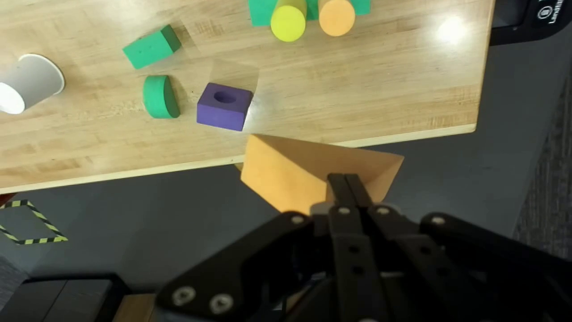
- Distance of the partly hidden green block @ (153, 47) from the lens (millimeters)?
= 500
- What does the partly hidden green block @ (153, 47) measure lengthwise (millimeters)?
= 82
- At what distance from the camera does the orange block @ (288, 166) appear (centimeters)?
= 19.5
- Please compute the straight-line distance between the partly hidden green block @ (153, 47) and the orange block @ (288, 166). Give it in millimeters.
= 406
